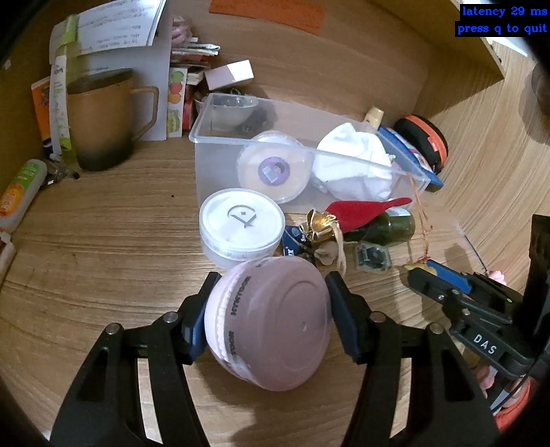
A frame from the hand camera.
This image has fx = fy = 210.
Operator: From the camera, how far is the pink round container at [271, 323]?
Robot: ~7.2 cm
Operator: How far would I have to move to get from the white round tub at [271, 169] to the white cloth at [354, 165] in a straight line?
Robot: ~7.5 cm
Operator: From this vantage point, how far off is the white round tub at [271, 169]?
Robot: ~16.7 cm
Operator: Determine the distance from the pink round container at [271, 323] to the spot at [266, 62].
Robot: ~40.7 cm
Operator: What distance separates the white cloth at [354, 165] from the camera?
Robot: ~17.5 cm
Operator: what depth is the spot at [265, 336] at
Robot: ~6.8 cm
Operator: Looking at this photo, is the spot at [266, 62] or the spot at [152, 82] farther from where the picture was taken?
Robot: the spot at [266, 62]
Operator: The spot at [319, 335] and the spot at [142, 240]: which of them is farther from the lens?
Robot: the spot at [142, 240]
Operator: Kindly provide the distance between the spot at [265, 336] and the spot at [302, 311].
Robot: ~2.3 cm
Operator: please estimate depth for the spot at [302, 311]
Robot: ~8.6 cm
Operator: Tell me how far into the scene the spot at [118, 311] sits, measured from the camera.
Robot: ~10.3 cm
